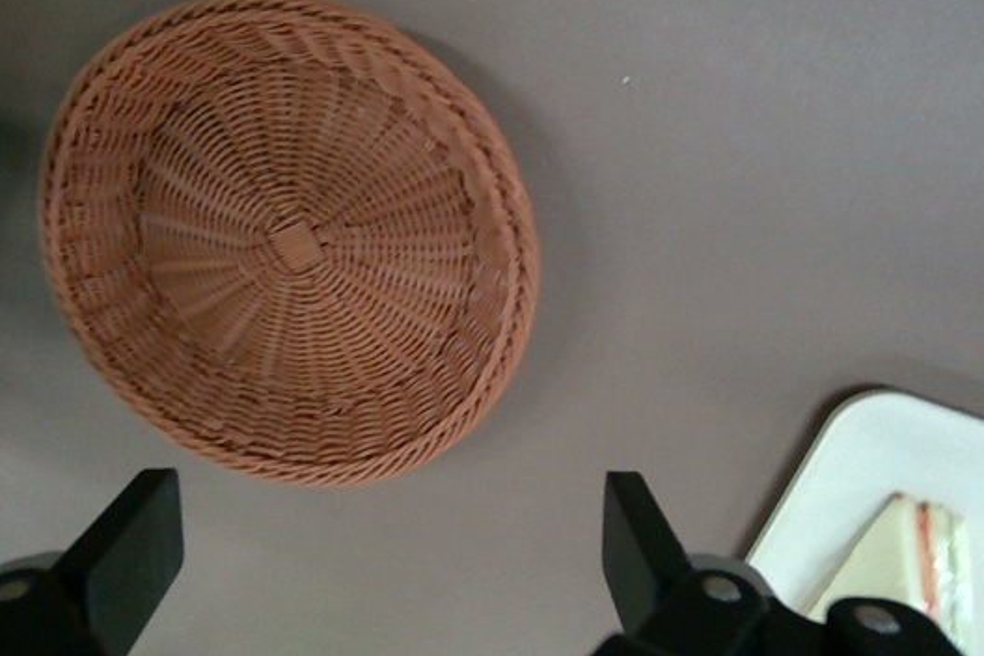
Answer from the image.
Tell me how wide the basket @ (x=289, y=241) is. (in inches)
Around 11.4 inches.
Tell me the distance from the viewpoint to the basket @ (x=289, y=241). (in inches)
Around 17.5 inches.
